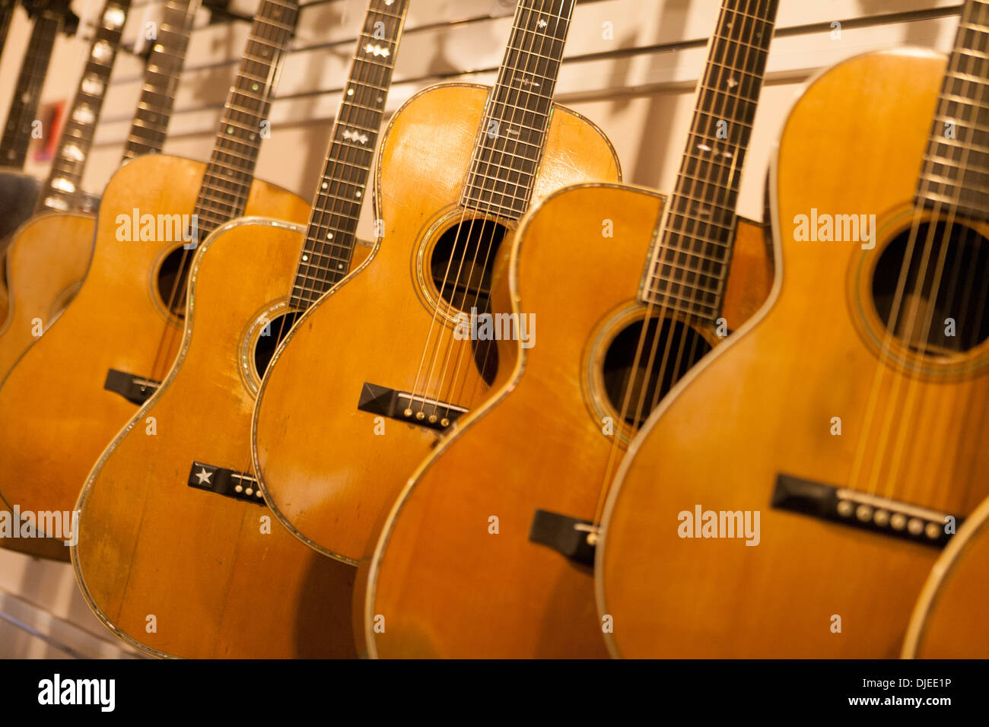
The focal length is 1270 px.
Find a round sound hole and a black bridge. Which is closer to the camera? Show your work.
Round sound hole: pixel (645, 376), depth: about 108.1 cm
Black bridge: pixel (863, 510), depth: about 95.8 cm
Compare the depths: 95.8 < 108.1
Closer to the camera: black bridge
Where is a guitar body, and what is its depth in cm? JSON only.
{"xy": [386, 329], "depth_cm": 120.8}
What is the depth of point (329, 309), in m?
1.201
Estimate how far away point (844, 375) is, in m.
0.976
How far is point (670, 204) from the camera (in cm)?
108.5
